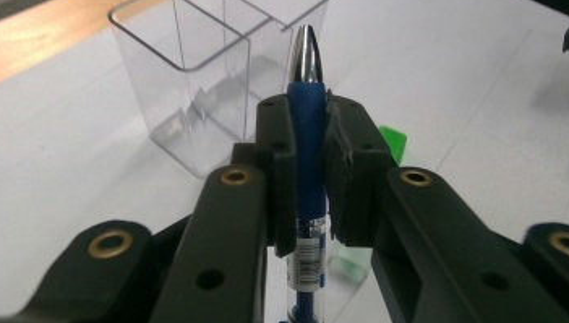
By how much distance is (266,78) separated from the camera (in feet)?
0.745

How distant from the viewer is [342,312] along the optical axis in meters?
0.206

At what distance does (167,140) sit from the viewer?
0.234m

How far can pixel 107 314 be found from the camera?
0.158 feet

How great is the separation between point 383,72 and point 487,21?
6.65 inches

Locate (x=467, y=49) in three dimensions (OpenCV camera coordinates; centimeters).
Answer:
(18.9, -11.5, 36.1)

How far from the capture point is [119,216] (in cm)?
22.2

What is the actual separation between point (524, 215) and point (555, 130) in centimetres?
10.6

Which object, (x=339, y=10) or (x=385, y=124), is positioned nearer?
(x=385, y=124)

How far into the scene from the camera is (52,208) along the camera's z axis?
22.0 centimetres

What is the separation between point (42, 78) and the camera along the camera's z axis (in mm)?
278

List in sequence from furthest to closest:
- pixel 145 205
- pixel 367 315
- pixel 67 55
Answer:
1. pixel 67 55
2. pixel 145 205
3. pixel 367 315

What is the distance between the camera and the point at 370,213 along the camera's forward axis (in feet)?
0.269

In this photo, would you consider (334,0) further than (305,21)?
Yes

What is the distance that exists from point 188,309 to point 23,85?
0.306 meters

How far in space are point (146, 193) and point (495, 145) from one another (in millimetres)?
276

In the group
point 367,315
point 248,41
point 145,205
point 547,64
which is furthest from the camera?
point 547,64

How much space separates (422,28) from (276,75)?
8.65 inches

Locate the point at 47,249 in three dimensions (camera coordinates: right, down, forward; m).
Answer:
(-0.140, 0.052, 0.206)

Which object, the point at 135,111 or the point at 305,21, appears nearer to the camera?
the point at 305,21

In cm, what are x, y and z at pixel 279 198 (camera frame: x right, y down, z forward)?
(-0.1, 0.8, 7.9)

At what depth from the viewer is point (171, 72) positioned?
167 millimetres

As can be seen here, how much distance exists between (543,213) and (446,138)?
0.088 metres
